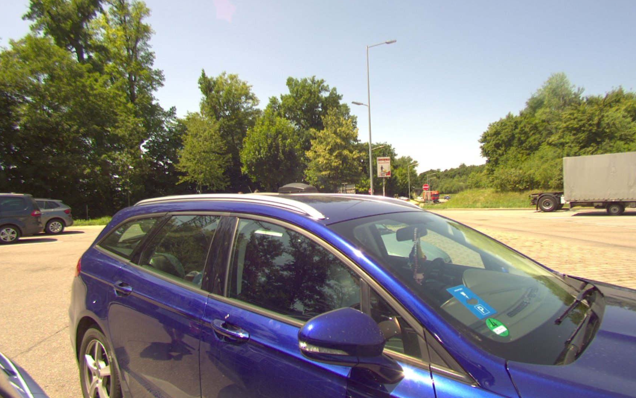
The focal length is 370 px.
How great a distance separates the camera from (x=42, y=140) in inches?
1016

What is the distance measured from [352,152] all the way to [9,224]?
1705cm

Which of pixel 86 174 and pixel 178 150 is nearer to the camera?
pixel 86 174

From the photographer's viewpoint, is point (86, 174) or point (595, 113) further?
point (595, 113)

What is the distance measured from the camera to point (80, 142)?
27.8 m

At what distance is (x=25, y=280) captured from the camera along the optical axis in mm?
6897

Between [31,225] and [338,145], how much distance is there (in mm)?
16966

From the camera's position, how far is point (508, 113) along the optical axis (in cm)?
4815

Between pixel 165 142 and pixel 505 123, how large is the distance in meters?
41.0

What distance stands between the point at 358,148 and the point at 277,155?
12.1 meters

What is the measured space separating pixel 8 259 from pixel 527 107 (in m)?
54.9

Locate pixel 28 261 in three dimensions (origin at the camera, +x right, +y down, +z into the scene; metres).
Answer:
(-7.05, 1.47, 8.97)

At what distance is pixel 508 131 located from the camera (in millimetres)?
45821

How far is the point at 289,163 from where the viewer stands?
1362 inches

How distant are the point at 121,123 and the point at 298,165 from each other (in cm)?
1625

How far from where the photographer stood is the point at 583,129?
1377 inches

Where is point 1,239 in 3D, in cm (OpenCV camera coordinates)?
(-1071, 134, 1247)

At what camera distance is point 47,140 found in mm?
25708

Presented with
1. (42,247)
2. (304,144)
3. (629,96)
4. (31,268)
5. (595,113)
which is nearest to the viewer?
(31,268)

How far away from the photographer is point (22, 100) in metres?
26.4

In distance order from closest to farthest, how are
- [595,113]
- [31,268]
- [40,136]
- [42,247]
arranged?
[31,268], [42,247], [40,136], [595,113]

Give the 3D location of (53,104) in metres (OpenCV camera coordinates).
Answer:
(-21.29, -7.40, 29.58)
